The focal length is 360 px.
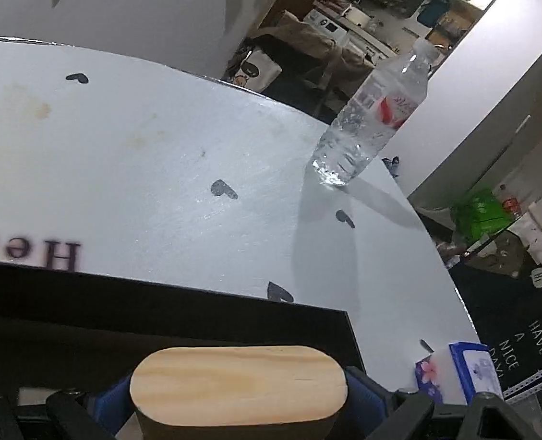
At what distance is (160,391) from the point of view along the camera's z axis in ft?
0.353

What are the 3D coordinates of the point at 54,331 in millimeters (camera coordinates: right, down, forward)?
(-105, 50, 144)

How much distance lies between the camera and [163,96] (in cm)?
40.1

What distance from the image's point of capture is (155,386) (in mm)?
109

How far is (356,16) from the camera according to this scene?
2335mm

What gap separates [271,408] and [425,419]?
0.053 metres

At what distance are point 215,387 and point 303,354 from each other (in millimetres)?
39

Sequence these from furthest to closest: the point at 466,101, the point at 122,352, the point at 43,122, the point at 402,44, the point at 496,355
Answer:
1. the point at 402,44
2. the point at 466,101
3. the point at 496,355
4. the point at 43,122
5. the point at 122,352

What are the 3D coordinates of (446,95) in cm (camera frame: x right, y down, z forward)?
(88.0, -66.0, 158.3)

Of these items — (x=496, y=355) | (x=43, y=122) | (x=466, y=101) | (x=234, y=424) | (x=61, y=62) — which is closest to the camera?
(x=234, y=424)

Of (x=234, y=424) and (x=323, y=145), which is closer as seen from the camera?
(x=234, y=424)

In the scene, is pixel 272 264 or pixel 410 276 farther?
pixel 410 276

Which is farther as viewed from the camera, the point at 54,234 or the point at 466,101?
the point at 466,101

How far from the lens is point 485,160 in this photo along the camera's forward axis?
5.164 ft

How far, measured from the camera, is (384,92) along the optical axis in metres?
0.384

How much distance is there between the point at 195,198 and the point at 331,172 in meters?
0.211

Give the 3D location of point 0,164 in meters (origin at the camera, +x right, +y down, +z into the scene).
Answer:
(-0.203, -0.054, 0.217)

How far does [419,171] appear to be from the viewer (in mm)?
1669

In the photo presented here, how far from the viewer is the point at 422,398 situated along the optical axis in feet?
0.289

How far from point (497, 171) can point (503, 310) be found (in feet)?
2.646

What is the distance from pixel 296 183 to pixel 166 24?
80.1 centimetres

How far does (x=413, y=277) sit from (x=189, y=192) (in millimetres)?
286

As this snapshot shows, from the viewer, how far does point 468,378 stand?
24.9 cm
